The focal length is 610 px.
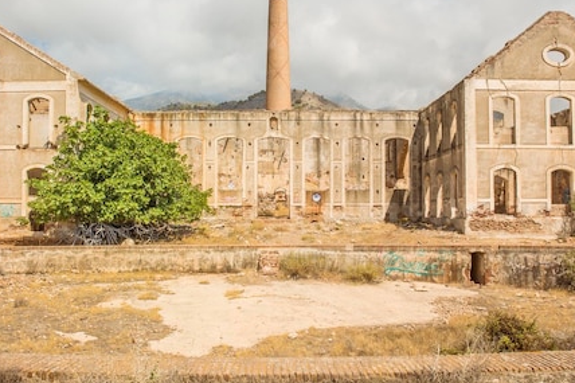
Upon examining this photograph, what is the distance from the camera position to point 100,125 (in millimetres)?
21751

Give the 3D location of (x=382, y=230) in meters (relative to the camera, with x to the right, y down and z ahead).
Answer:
(4.23, 1.74, 27.23)

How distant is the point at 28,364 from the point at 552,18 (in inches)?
954

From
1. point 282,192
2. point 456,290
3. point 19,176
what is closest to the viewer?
point 456,290

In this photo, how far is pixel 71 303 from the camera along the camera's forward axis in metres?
13.0

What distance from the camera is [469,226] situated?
78.4 feet

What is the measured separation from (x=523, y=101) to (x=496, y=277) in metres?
11.2

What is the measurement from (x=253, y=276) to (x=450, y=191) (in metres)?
13.1

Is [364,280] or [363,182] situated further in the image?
[363,182]

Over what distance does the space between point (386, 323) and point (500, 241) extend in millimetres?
12809

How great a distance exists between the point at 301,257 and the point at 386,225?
44.7ft

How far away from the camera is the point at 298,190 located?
30692mm

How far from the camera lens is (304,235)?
1003 inches

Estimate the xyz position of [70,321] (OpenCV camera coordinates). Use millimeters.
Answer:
(-4102, 2461, 11454)

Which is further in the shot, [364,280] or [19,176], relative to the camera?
[19,176]

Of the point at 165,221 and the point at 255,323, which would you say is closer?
the point at 255,323

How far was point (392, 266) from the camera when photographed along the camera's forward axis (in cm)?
1619

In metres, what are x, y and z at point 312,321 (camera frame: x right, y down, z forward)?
(0.47, 2.48, 11.64)

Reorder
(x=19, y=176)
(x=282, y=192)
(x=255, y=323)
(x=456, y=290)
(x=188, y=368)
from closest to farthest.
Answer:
(x=188, y=368) → (x=255, y=323) → (x=456, y=290) → (x=19, y=176) → (x=282, y=192)

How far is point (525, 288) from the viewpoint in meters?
15.9

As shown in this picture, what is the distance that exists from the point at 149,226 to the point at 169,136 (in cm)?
987

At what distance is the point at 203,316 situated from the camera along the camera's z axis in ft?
38.9

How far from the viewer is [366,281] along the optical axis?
1578 cm
